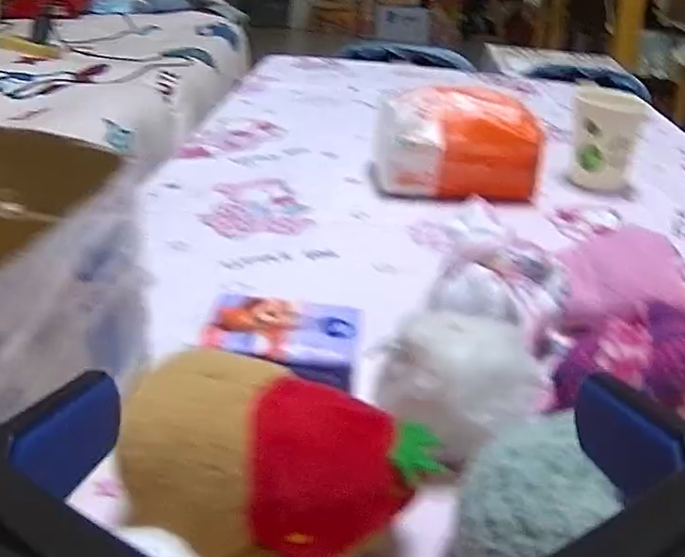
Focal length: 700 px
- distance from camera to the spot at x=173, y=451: 18.7 cm
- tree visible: false
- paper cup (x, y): x=605, y=138
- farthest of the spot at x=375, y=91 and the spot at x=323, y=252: the spot at x=375, y=91
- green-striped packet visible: false
